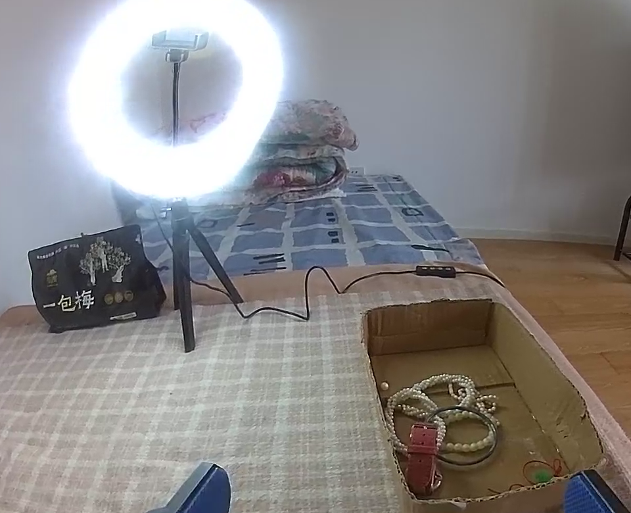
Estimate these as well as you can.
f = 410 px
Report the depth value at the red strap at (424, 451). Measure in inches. 10.1
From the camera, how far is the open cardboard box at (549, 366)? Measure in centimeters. 33.2
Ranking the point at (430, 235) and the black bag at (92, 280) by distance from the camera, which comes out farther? point at (430, 235)
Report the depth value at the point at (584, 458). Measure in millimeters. 251
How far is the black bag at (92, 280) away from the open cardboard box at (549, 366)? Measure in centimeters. 64.8
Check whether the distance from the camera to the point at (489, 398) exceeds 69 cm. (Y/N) N
